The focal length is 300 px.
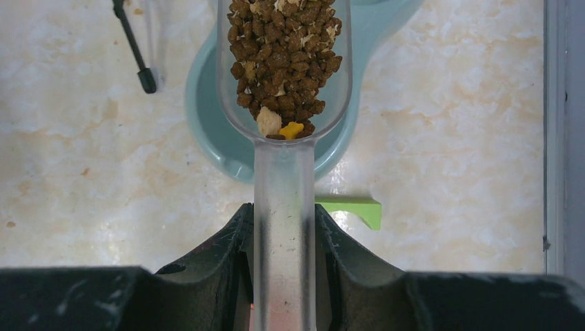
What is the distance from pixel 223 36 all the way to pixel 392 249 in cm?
26.6

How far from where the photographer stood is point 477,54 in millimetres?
294

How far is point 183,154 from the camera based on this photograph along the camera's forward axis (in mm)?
288

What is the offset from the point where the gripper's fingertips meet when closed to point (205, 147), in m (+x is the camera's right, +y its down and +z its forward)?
(-0.066, -0.037, 0.089)

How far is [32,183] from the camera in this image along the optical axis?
283 millimetres

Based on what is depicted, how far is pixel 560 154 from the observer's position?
30.9cm

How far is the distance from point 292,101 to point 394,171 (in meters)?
0.215

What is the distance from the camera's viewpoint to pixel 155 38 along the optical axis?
27.8 centimetres

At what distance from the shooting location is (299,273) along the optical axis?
11.1cm

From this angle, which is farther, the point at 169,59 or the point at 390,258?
the point at 390,258

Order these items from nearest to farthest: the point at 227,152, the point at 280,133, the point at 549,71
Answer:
the point at 280,133 < the point at 227,152 < the point at 549,71

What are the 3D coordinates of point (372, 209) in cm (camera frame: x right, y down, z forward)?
(7.3, 3.9, 27.5)

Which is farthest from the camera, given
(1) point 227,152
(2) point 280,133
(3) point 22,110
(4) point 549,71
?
(4) point 549,71

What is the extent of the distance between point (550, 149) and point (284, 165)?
13.13 inches

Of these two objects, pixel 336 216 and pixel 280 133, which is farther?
pixel 336 216

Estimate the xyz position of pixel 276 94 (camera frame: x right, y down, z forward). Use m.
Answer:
(-0.006, -0.027, 0.112)

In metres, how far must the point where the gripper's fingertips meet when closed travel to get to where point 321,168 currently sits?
0.101

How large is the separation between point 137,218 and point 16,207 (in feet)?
0.376

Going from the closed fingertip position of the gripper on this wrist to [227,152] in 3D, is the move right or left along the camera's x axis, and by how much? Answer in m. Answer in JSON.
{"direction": "left", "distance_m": 0.050}

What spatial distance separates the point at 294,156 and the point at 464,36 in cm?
27.5

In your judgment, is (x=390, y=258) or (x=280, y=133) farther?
(x=390, y=258)

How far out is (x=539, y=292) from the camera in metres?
0.032

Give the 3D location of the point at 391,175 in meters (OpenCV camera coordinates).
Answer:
(0.099, 0.008, 0.299)

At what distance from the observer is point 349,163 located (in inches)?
11.64

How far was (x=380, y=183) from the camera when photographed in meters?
0.299

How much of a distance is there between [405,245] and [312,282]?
22.6 centimetres

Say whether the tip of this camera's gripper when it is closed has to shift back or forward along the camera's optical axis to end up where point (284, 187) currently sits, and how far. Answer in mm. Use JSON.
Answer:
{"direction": "back", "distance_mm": 36}
